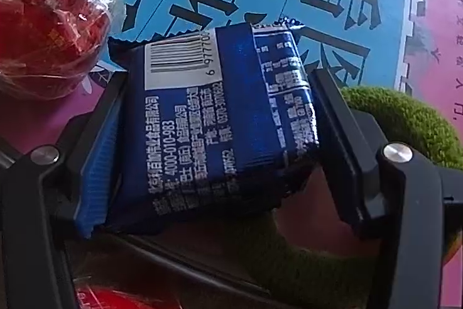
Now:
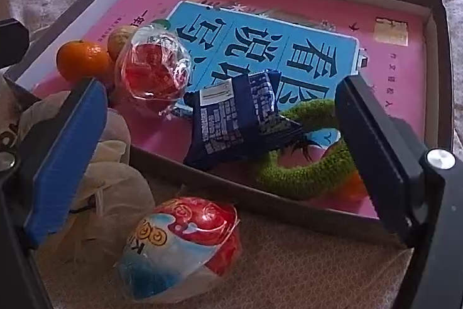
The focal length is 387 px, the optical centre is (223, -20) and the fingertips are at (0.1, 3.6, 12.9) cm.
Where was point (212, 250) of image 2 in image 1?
out of view
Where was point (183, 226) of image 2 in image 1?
out of view
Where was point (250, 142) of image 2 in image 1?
[253, 195]
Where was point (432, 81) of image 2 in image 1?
out of view
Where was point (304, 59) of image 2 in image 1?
out of view
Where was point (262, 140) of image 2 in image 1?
[277, 187]
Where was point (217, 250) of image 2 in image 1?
out of view
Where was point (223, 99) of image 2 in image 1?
[198, 80]
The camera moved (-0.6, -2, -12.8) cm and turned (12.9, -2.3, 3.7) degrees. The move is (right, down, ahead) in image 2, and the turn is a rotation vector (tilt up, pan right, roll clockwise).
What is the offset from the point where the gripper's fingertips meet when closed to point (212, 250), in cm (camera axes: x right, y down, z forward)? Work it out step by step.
Match in image 1: out of view, so can't triangulate
Depth by eye ~ 14.4 cm
Right of the camera ~ -0.5 cm
Down from the camera ~ 12.2 cm
From the fingertips = (right, down, depth) - fingertips = (-0.5, 12.2, 14.4) - (0.1, 3.6, 12.9) = (-0.6, 8.6, 1.5) cm
If I closed now, would that point be between the fingertips? no
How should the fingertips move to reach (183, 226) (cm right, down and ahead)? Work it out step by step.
Match in image 1: out of view, so can't triangulate
Depth by eye ~ 15.2 cm
Right of the camera ~ -1.8 cm
Down from the camera ~ 11.4 cm
From the fingertips = (right, down, depth) - fingertips = (-1.8, 11.4, 15.2) - (0.1, 3.6, 12.9) = (-1.9, 7.8, 2.3) cm
If I closed now, would that point be between the fingertips? no
